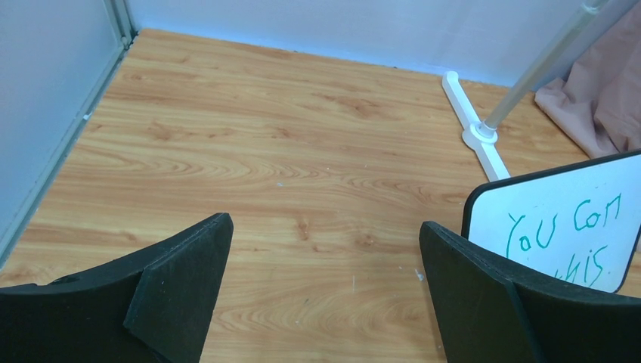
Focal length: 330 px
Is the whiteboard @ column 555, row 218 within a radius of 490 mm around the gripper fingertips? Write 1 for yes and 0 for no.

1

